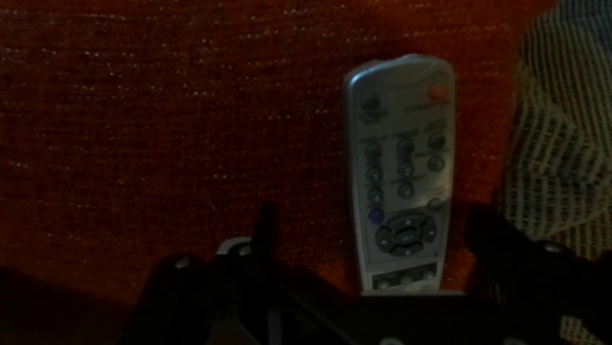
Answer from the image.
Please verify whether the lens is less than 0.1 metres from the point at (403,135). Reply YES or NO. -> NO
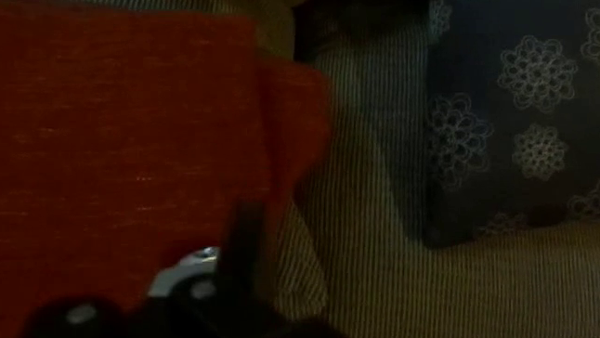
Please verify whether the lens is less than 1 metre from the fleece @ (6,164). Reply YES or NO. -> YES
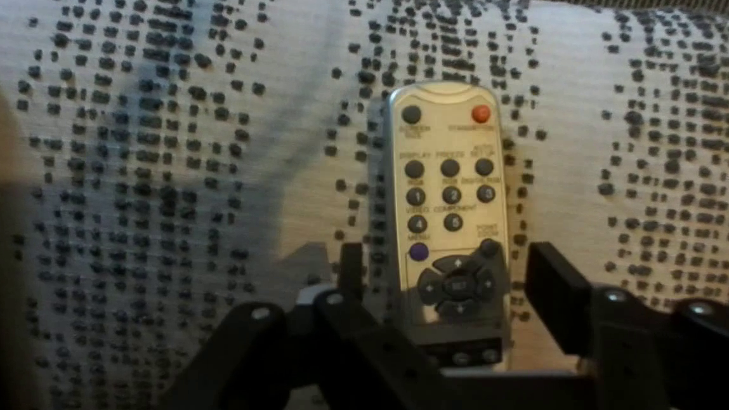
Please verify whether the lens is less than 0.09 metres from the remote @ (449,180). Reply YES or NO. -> NO
